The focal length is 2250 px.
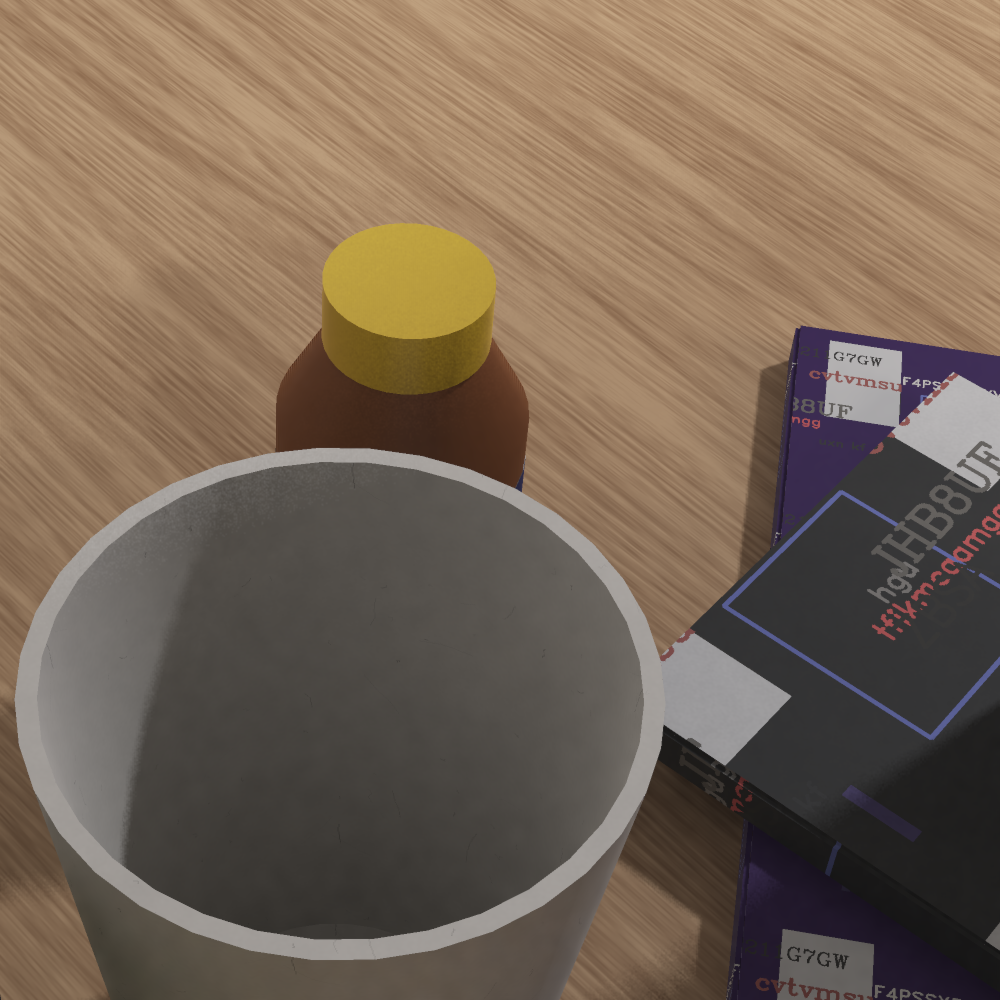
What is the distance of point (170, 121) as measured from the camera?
22.64 inches

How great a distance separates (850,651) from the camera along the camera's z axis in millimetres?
443

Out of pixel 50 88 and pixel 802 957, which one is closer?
pixel 802 957

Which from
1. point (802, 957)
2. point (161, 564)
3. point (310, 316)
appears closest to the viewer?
point (161, 564)

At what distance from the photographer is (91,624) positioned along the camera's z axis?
0.33 m

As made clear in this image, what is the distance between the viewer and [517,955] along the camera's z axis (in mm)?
300

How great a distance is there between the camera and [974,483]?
477 mm

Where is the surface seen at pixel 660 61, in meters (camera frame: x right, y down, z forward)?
(0.043, -0.118, 0.607)

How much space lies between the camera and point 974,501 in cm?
47.3

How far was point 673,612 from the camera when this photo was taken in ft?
1.55

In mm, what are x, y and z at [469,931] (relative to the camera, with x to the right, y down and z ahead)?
(-4, 55, 288)

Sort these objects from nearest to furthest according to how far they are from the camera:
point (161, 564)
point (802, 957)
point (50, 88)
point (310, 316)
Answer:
1. point (161, 564)
2. point (802, 957)
3. point (310, 316)
4. point (50, 88)

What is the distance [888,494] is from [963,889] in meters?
0.10

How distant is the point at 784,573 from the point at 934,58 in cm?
21.9

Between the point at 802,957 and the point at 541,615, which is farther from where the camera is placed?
the point at 802,957

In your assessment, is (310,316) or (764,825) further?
(310,316)

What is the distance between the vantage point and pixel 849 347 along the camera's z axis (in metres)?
0.52

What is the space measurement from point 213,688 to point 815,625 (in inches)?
5.40

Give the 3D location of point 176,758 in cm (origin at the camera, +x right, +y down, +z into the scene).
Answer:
(-5.3, 4.2, 36.5)

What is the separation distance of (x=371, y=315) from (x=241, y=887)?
0.10 metres

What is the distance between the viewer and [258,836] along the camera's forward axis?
0.39 m

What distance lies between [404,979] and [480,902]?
10.1 centimetres

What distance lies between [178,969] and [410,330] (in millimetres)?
125
